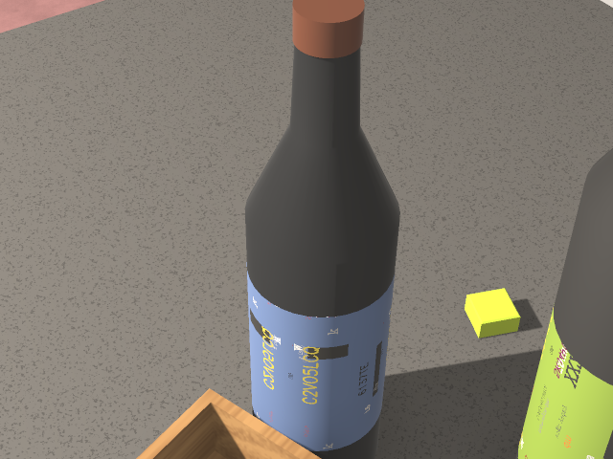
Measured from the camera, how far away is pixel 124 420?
650 mm

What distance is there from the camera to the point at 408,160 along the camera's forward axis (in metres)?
0.84

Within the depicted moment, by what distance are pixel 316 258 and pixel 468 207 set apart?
1.100 feet

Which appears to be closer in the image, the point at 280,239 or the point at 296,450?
the point at 280,239

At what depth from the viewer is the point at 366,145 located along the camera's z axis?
48.4 centimetres

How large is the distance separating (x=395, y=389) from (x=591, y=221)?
0.840 ft

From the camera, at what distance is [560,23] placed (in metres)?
0.99

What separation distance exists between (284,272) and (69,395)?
0.23 m

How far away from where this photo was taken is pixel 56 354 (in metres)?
0.69

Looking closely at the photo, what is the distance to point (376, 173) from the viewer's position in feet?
1.61

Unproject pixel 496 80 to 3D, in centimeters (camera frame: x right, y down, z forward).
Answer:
(16.7, -13.0, 92.3)

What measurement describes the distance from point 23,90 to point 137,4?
0.17m

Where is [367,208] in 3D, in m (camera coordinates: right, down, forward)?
(0.028, -0.009, 0.486)

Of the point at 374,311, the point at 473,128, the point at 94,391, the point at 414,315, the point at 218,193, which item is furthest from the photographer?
the point at 473,128

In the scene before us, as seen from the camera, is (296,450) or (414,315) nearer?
(296,450)

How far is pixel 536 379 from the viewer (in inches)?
21.36

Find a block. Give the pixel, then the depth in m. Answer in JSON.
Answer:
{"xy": [491, 313], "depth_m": 0.698}

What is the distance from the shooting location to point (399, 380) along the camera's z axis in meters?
0.68
